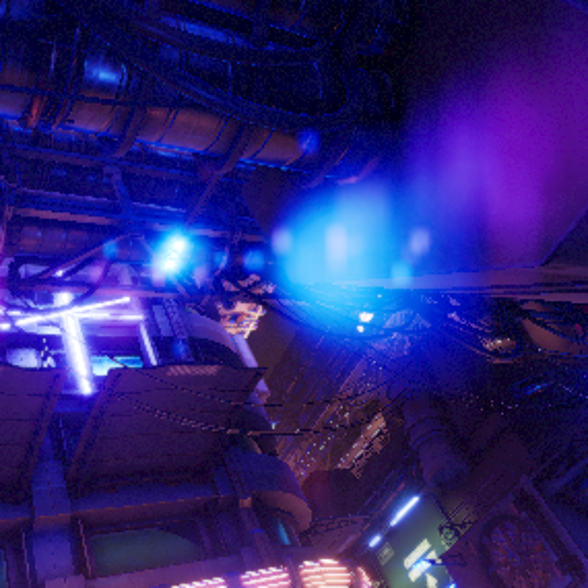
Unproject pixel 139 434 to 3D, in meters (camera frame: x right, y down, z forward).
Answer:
(-3.95, 3.47, 16.45)

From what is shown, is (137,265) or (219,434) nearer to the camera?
(137,265)

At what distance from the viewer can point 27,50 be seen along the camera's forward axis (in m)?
6.84

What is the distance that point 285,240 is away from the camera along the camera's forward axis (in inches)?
475

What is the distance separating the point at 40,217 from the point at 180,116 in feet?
18.2

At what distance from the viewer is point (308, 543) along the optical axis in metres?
22.9

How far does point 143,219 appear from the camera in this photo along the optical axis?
13.6 meters

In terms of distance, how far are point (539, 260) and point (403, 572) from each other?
1613 inches

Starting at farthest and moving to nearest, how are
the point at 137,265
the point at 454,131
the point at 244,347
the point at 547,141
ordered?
the point at 244,347
the point at 137,265
the point at 454,131
the point at 547,141

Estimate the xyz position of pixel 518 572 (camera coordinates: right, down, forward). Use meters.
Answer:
(10.02, 12.56, 31.88)

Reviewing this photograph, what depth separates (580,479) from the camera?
3222 centimetres

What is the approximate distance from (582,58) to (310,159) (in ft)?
12.2

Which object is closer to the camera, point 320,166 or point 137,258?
point 320,166

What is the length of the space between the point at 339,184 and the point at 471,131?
2.55 metres

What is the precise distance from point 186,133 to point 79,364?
40.6 ft

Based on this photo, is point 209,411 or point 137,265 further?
point 209,411

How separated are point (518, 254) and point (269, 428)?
16.1 meters

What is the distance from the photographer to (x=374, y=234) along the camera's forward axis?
10157 millimetres

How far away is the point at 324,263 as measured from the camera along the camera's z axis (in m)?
11.1

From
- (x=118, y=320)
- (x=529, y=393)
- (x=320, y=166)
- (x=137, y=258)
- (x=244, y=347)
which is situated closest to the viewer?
(x=320, y=166)

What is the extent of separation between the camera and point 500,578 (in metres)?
32.7

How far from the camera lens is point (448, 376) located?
44.5 metres

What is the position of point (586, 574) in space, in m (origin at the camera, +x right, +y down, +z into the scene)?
(12.18, 11.75, 29.91)
